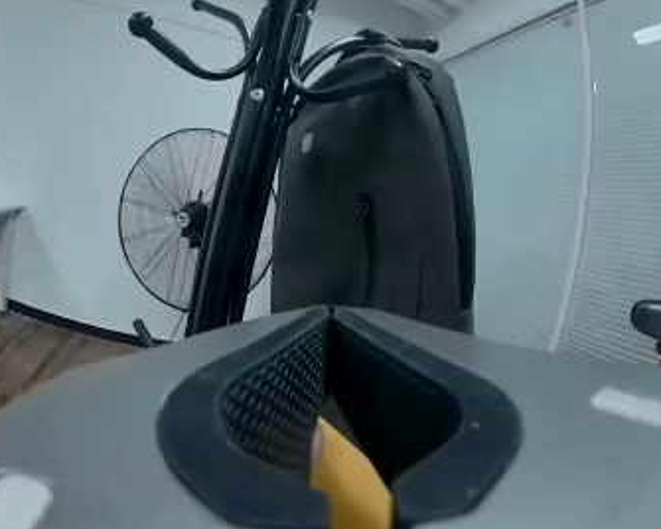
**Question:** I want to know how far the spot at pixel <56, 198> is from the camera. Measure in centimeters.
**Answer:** ~137.4 cm

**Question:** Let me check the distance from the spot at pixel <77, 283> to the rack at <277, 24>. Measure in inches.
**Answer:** ~79.6 in

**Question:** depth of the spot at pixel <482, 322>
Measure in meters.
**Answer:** ~1.404 m

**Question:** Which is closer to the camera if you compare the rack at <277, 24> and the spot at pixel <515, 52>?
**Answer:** the rack at <277, 24>

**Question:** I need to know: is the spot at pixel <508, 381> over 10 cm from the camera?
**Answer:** nope

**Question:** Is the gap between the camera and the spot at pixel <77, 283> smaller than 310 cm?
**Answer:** yep

